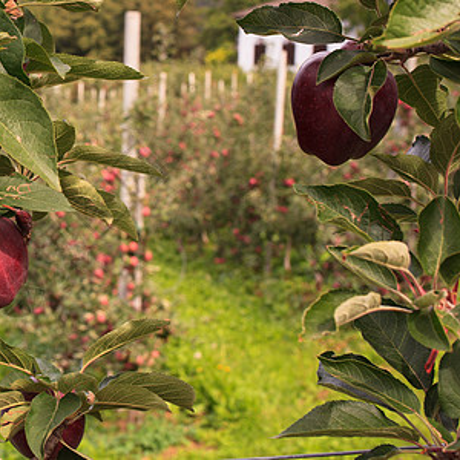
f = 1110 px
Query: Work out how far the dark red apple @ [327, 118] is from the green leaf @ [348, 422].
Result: 0.22 metres
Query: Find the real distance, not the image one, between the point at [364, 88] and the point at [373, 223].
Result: 0.09 metres
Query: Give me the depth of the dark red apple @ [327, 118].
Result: 0.82 metres
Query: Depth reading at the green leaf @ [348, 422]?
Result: 0.75 metres
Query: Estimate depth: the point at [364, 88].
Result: 0.76 metres
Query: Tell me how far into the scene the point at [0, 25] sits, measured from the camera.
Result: 0.78 metres
